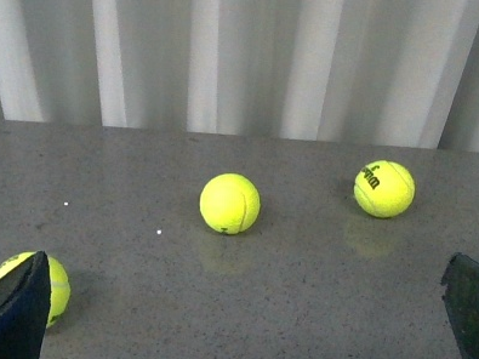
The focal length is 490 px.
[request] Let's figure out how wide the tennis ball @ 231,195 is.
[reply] That'd be about 6.6 cm.
